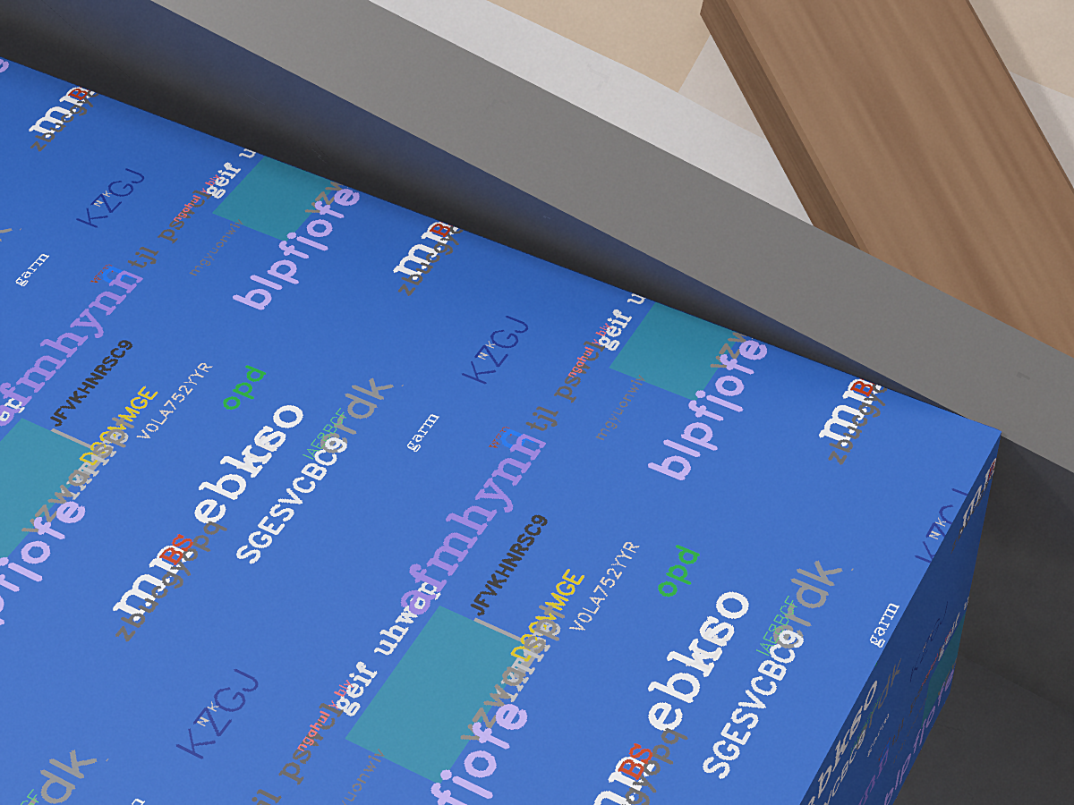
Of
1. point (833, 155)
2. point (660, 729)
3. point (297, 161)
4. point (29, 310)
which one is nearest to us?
point (660, 729)

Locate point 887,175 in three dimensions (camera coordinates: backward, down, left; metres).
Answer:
(-0.382, -0.042, -0.064)

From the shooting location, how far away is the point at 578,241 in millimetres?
239

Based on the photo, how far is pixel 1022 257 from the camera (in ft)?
1.246

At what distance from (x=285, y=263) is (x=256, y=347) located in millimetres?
13

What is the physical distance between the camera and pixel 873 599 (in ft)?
0.692

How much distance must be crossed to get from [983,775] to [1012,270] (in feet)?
0.305

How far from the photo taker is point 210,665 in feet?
0.686

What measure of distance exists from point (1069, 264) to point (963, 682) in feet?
0.261

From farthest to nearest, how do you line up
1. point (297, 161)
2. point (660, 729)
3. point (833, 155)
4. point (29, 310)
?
point (833, 155), point (297, 161), point (29, 310), point (660, 729)

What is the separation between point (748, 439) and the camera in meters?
0.225

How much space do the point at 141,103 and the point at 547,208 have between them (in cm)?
8.2

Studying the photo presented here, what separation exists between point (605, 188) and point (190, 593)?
0.207ft

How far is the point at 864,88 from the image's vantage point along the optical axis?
38.5 cm

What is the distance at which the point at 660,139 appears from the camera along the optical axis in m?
0.409

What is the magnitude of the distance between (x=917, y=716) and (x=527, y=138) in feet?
0.268

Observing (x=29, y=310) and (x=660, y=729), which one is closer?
(x=660, y=729)

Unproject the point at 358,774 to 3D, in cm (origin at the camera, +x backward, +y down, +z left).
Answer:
(-20.0, 3.6, 1.7)

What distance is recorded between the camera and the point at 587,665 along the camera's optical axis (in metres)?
0.207

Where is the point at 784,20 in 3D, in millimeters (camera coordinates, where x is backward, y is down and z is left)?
(-387, -71, -46)

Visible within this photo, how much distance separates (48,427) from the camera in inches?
9.07

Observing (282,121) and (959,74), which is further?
(959,74)
